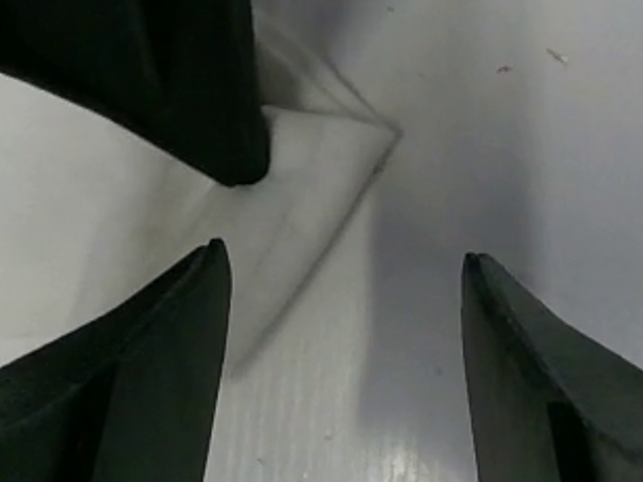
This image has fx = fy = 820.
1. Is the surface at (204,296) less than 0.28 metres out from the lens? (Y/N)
Y
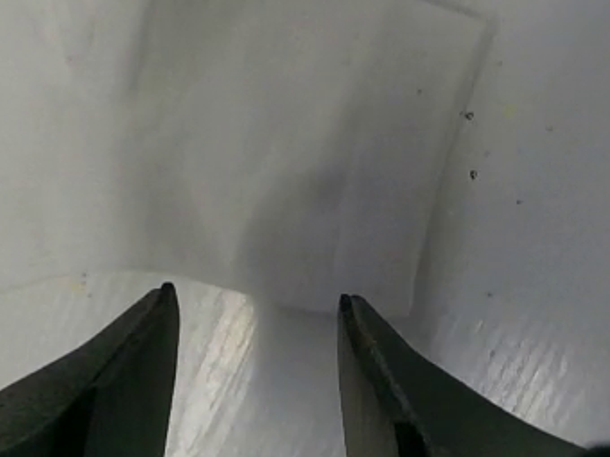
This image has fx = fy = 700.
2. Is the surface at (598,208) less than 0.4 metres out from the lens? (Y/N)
Y
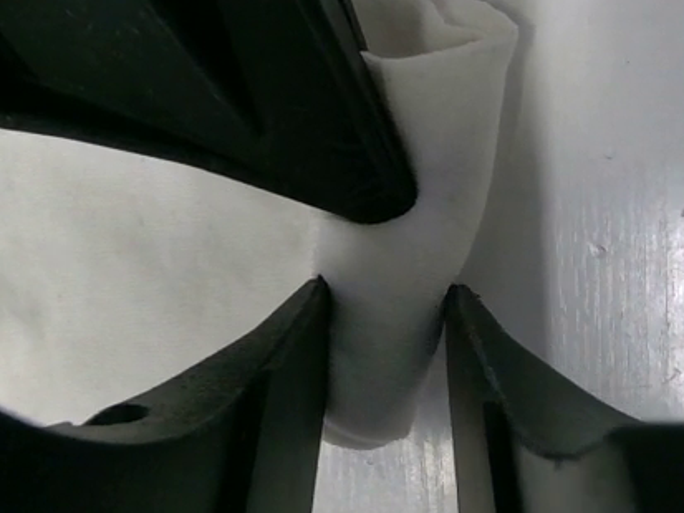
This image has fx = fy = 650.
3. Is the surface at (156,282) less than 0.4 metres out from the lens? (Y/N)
Y
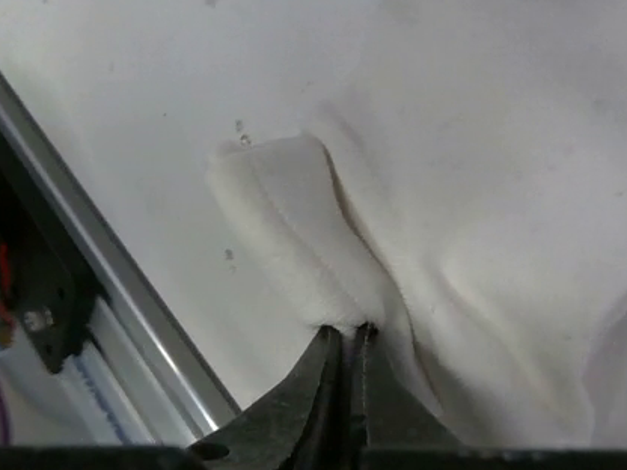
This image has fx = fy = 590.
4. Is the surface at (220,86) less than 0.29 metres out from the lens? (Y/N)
Y
